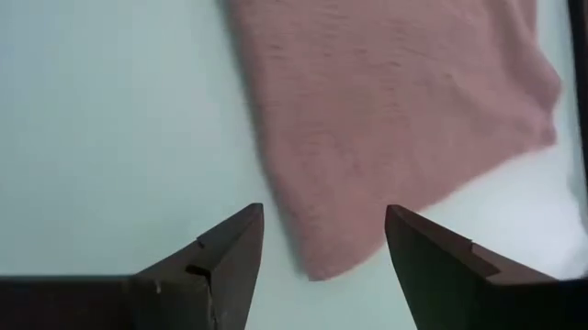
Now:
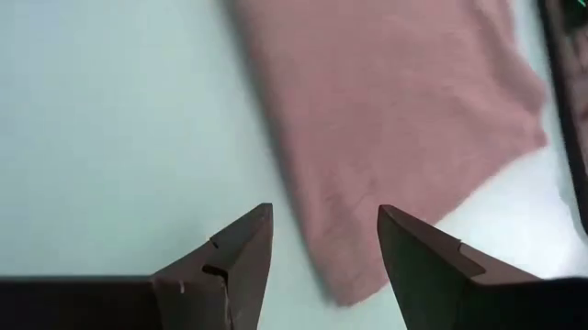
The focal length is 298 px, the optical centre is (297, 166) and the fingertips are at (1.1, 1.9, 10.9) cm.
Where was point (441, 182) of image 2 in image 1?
[433, 173]
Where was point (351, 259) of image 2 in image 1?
[328, 237]
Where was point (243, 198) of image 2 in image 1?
[226, 193]
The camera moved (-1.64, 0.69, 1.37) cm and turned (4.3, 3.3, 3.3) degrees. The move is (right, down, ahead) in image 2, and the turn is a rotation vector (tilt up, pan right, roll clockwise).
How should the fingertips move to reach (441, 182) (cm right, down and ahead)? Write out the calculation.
In image 1: (433, 173)
Lens distortion: small
Without the rotation = (433, 173) rotated by (-4.3, -3.3, -3.3) degrees = (414, 188)
Parallax in x = 414 - 441 = -27 px
Pixels from centre = 414 - 297 = 117 px
Depth = (focal length * move right - pixels from centre * move ahead) / parallax = (298 * (-1.64) - 117 * 1.37) / (-27) = (-488.72 - 160.29) / (-27) = -649.01 / (-27) = 24.0 cm
Right of the camera = (x - centre x) * depth / focal length = (441 - 297) * 24.0 / 298 = 11.6 cm
Down from the camera = (y - centre y) * depth / focal length = (182 - 166) * 24.0 / 298 = 1.3 cm
Offset = (right, down, depth) - fingertips = (11.6, 1.3, 24.0) - (1.1, 1.9, 10.9) = (10.5, -0.6, 13.1) cm
Is that point where the fingertips would close? no
